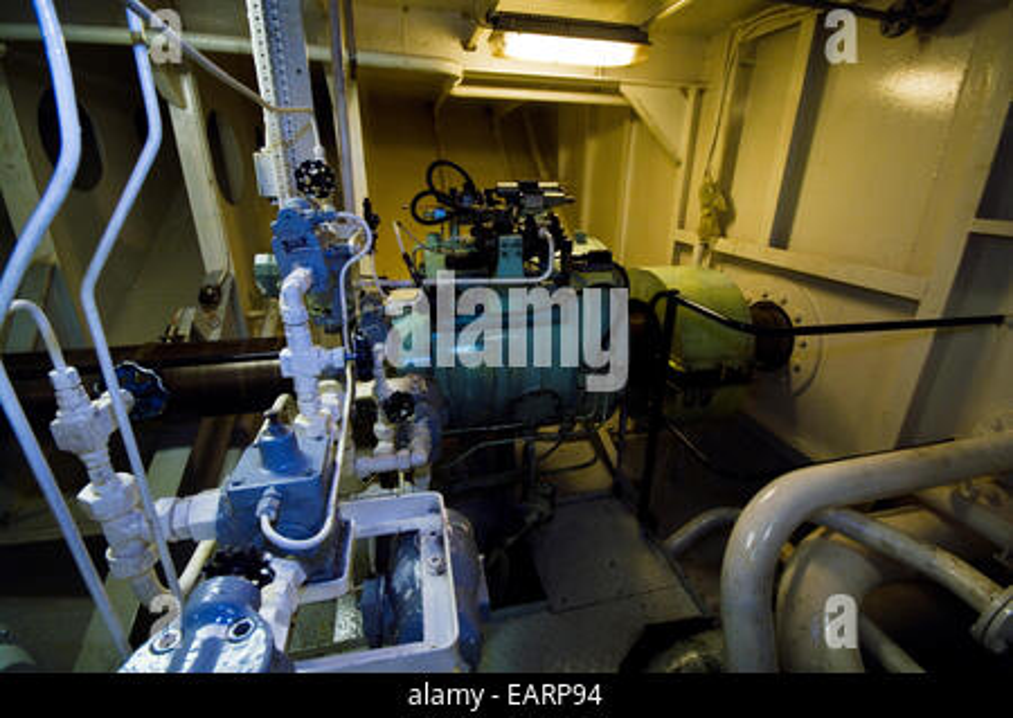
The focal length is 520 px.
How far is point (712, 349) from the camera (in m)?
2.504
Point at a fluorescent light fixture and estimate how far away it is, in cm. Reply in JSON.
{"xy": [566, 41], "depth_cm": 251.9}
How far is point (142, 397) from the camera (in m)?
1.117
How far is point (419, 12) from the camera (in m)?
2.804
